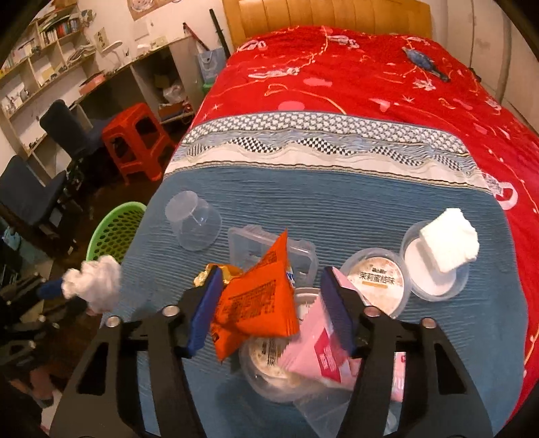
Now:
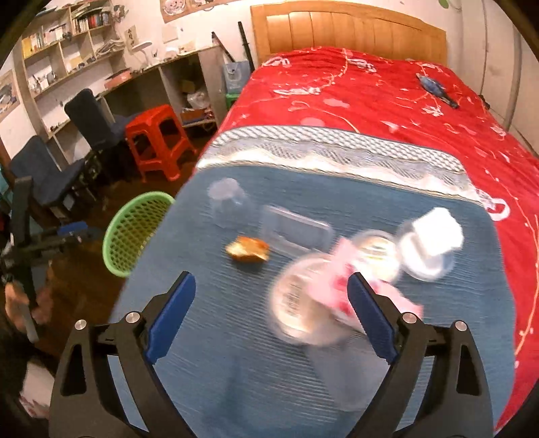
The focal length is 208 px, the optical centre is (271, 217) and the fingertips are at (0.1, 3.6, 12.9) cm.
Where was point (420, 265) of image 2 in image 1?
[430, 282]
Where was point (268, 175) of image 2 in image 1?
[240, 177]
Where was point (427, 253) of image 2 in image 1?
[439, 267]
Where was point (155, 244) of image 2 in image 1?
[125, 270]
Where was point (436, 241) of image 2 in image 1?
[449, 252]
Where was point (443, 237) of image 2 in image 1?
[457, 245]
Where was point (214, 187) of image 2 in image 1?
[171, 205]
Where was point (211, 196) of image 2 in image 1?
[168, 218]
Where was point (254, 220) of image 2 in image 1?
[224, 238]
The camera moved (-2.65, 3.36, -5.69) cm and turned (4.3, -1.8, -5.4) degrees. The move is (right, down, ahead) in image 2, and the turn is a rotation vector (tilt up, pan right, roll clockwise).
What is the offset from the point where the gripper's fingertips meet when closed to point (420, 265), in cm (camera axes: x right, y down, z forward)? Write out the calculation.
In image 1: (430, 282)
Lens distortion: too large to triangulate
Estimated depth ≈ 20.9 cm
Right of the camera ≈ 18.9 cm
Down from the camera ≈ 6.1 cm
From the fingertips = (right, down, depth) - fingertips = (18.9, 6.1, 20.9) - (0.1, 3.6, 12.9) = (18.8, 2.5, 8.0) cm
Between the fingers? no
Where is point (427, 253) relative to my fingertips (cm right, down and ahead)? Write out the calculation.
In image 1: (439, 267)
Lens distortion: too large to triangulate
Estimated depth ≈ 20.1 cm
Right of the camera ≈ 19.3 cm
Down from the camera ≈ 4.4 cm
From the fingertips = (right, down, depth) - fingertips = (19.3, 4.4, 20.1) - (0.1, 3.6, 12.9) = (19.2, 0.8, 7.2) cm
Between the fingers? no
